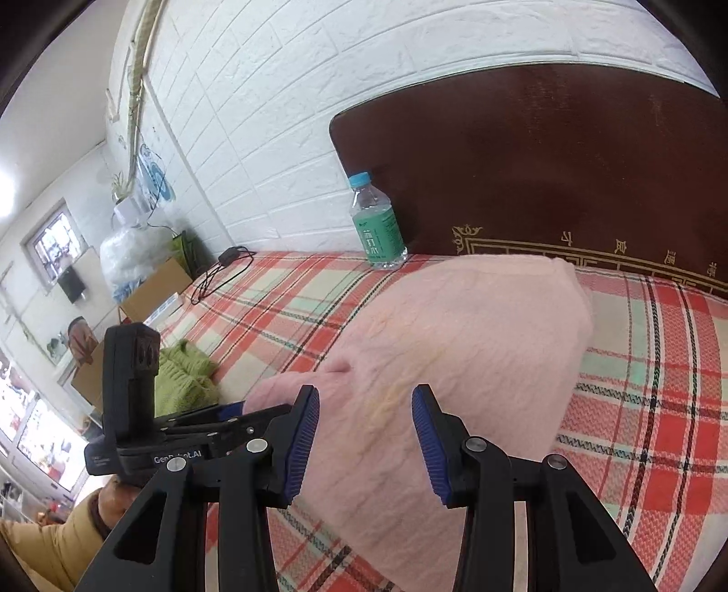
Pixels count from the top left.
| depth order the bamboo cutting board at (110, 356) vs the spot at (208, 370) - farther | not in the image |
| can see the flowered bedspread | 0 |
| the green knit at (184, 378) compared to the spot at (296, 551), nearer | spot at (296, 551) |
